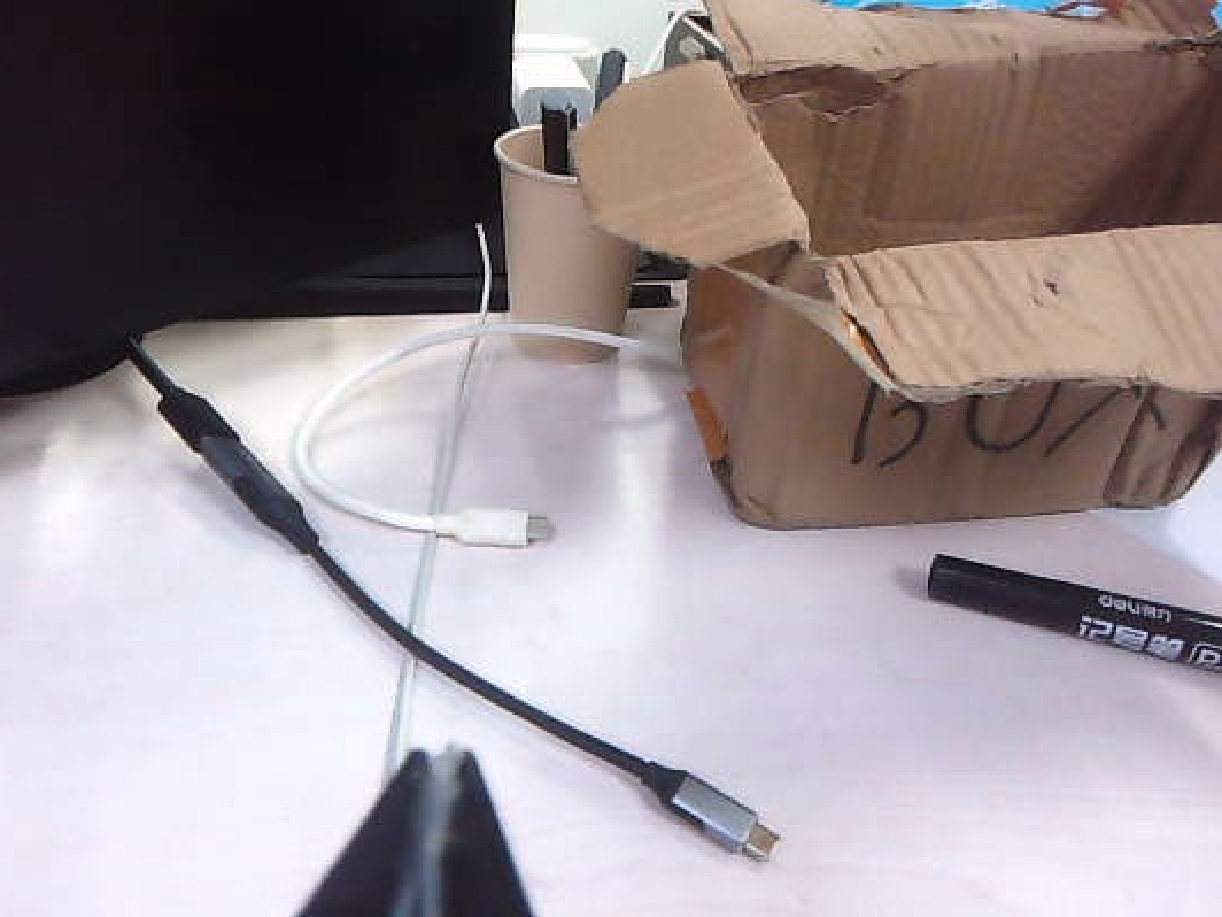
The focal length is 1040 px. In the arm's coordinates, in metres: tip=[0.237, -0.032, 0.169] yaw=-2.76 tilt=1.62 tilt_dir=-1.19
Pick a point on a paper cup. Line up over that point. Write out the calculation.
Paper cup: pixel (559, 247)
Where the gripper would land: below the image
Gap right in the image ≈ 0.016 m
Gap up in the image ≈ 0.356 m
Image right, in the arm's axes = (cos(yaw), sin(yaw)) = (cos(-2.76), sin(-2.76)) = (-0.928, -0.372)
Image up, in the arm's axes = (-sin(yaw), cos(yaw)) = (0.372, -0.928)
Move = gap right · image right + gap up · image up = 0.016 · (-0.928, -0.372) + 0.356 · (0.372, -0.928) = (0.118, -0.336) m
New position = tip + move = (0.237, -0.032) + (0.118, -0.336) = (0.355, -0.368) m
Length of the move = √(0.118² + (-0.336)²) = 0.356 m
Lined up to begin with (within 0.02 m)? 0.356 ≥ 0.02, so no
